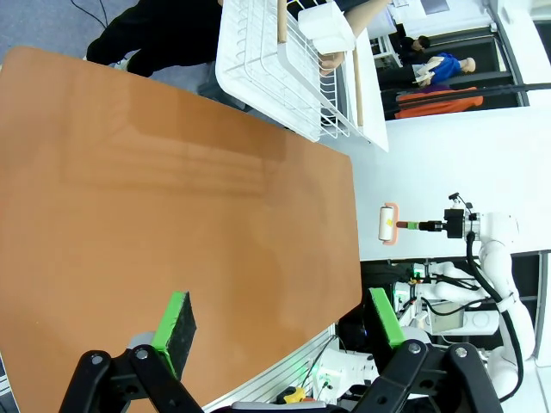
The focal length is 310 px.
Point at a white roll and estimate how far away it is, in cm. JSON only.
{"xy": [387, 212], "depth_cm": 95.6}
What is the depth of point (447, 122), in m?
1.737
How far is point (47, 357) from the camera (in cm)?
28.6
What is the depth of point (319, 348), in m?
1.038
